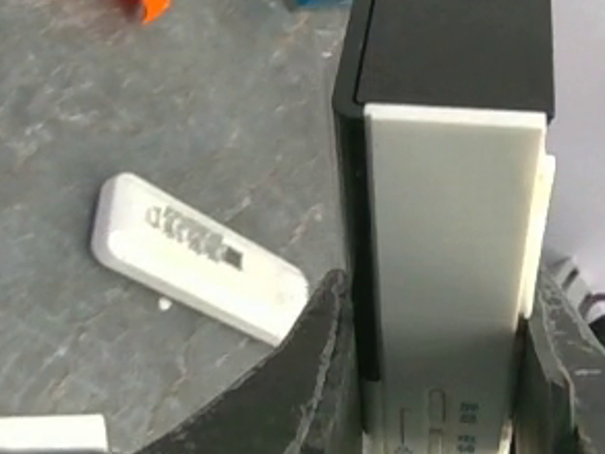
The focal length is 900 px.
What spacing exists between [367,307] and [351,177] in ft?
0.079

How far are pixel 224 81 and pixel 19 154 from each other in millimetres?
172

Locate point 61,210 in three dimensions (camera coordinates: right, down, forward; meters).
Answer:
(-0.107, -0.008, 0.430)

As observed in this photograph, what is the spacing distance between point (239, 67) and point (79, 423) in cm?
27.7

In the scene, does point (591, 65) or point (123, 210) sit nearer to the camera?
point (123, 210)

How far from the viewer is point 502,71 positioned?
0.093 m

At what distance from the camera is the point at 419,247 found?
0.106m

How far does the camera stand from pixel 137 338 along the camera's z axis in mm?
432

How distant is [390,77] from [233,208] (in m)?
0.432

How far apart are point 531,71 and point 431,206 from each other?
0.062 ft

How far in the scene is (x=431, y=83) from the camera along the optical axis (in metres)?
0.093

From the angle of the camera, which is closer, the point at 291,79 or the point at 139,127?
the point at 139,127

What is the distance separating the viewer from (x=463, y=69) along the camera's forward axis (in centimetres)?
9.4

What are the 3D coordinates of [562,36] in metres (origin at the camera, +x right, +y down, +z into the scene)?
(0.249, -0.183, 0.819)

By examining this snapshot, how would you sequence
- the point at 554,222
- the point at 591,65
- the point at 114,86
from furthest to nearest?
the point at 554,222 → the point at 591,65 → the point at 114,86

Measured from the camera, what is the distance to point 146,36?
527 millimetres

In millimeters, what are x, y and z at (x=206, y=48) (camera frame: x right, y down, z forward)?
(-57, -111, 567)

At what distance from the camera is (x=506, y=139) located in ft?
0.298

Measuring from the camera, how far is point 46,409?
382mm

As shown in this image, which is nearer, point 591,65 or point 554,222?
point 591,65

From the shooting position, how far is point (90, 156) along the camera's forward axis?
457mm

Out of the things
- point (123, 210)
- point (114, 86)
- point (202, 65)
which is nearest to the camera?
point (123, 210)

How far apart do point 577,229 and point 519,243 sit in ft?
2.618
